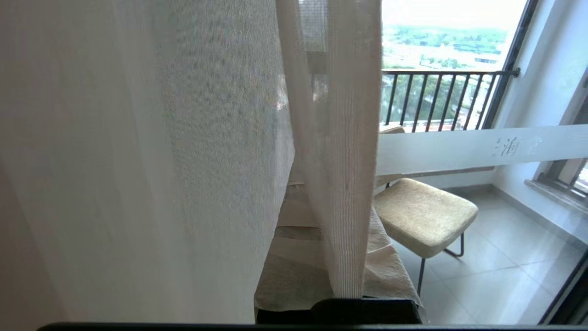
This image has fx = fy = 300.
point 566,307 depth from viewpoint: 80.0 cm
